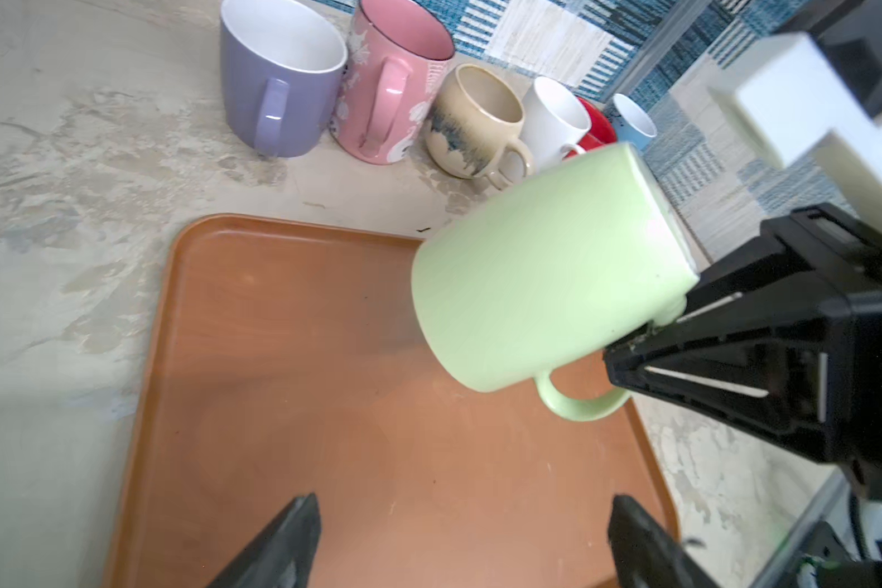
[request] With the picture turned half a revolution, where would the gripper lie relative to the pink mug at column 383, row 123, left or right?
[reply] left
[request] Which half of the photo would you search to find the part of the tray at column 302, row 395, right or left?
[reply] left
